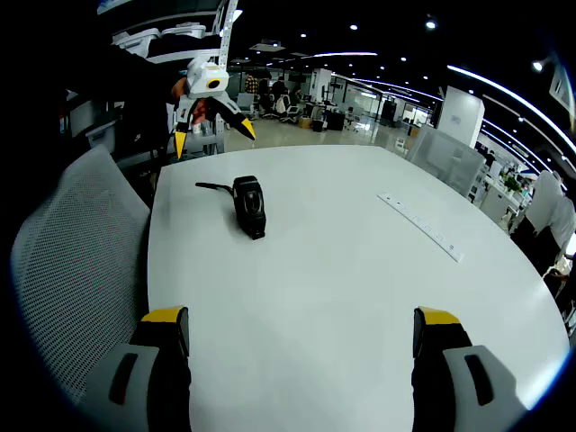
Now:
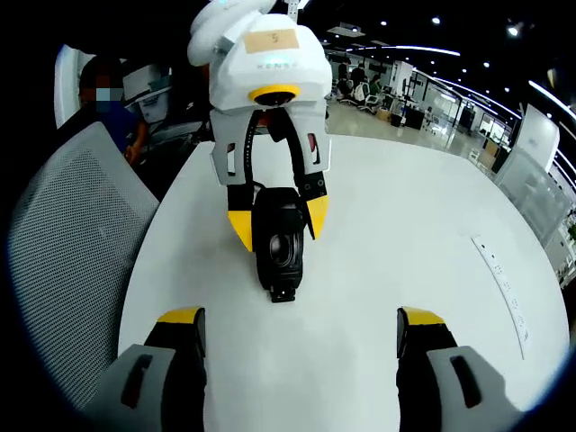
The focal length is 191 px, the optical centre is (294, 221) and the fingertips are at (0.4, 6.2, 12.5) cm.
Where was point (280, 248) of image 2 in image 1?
[253, 198]
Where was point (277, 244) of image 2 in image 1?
[252, 195]
